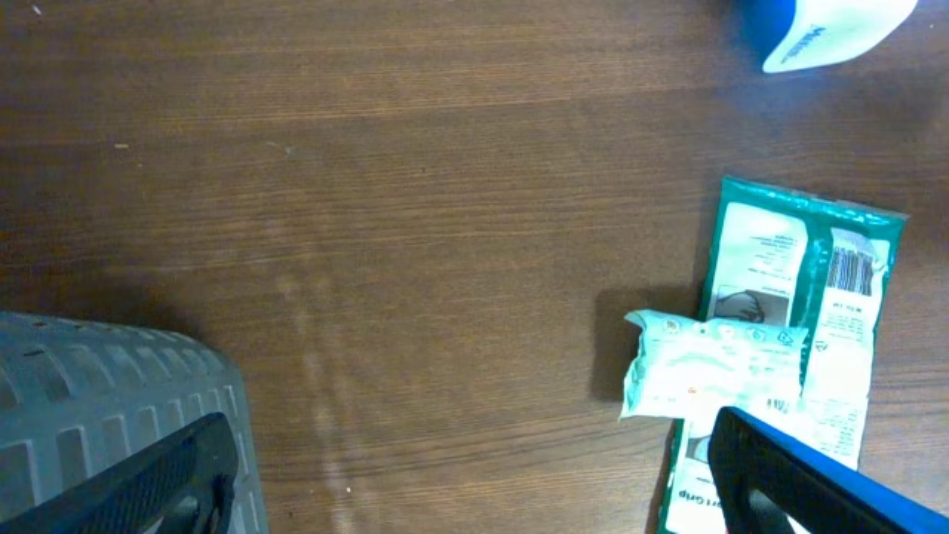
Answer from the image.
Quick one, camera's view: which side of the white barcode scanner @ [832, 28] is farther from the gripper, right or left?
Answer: right
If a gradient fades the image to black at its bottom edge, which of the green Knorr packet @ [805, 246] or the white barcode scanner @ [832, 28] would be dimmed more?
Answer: the green Knorr packet
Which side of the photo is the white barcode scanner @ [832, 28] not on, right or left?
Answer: left
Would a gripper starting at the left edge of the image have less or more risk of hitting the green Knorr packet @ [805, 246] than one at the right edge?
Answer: less
